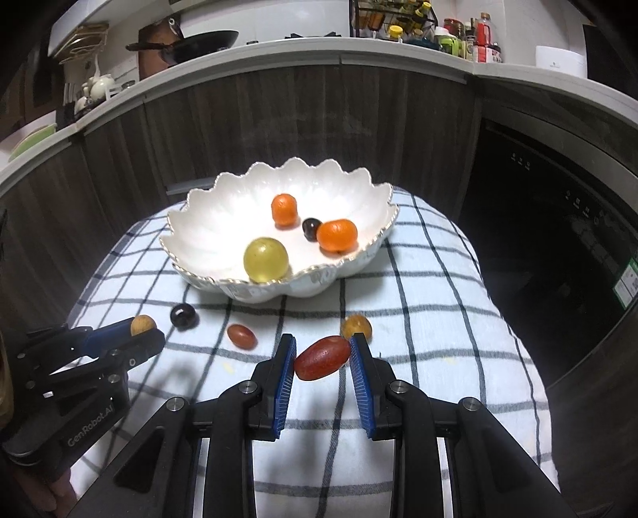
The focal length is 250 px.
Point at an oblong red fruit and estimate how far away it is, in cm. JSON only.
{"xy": [329, 353], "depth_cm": 11.0}
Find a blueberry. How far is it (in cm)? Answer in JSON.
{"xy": [182, 313], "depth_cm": 21.3}
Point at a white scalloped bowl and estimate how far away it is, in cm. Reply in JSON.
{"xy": [218, 222], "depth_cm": 33.2}
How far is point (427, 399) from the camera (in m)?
0.07
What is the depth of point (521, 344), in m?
0.19
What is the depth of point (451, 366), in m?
0.18
